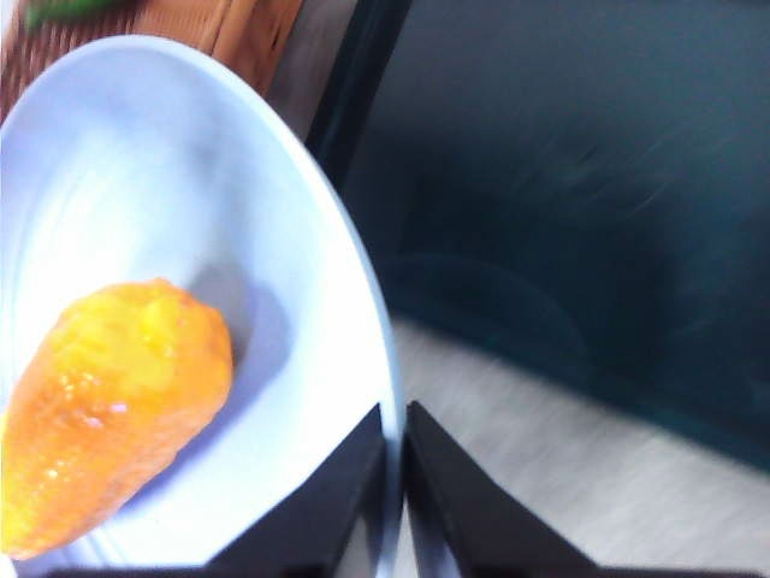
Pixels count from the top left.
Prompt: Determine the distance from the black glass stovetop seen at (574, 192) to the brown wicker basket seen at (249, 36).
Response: 17.0 centimeters

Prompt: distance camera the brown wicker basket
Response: 26.2 centimeters

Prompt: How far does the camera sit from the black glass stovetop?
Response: 21.4 centimeters

